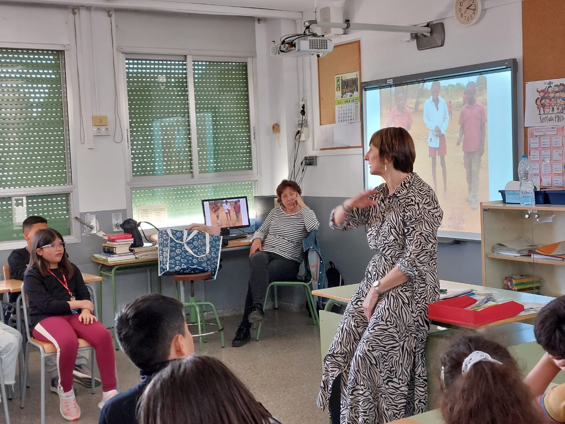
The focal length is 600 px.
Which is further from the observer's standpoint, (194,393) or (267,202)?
(267,202)

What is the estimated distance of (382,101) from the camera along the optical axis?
5.02m

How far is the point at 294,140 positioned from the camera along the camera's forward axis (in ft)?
19.7

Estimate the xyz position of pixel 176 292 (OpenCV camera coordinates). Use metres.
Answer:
(-0.96, 0.73, 5.46)

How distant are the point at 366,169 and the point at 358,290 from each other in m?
2.57

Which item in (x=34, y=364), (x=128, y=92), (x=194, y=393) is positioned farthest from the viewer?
(x=128, y=92)

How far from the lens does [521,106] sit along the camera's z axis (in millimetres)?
3967

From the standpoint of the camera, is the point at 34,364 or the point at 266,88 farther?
the point at 266,88

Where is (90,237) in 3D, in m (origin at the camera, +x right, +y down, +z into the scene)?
(-1.67, 0.22, 5.25)

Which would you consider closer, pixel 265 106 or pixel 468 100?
pixel 468 100

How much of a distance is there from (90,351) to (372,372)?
2.46 m

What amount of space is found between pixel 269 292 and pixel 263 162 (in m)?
1.32

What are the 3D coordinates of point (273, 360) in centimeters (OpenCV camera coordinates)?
(-7, 108, 441)

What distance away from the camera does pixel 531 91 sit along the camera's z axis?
3.89 meters

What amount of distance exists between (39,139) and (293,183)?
7.21 feet

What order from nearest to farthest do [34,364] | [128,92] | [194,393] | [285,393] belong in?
[194,393] → [285,393] → [34,364] → [128,92]

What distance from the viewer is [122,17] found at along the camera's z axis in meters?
5.39

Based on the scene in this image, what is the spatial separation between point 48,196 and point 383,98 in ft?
9.70

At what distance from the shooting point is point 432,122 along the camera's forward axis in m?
4.60

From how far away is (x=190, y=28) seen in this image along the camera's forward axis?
5.75 meters

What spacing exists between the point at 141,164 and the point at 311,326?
84.8 inches

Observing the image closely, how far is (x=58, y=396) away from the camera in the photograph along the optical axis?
3.93m

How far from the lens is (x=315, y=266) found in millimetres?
5160
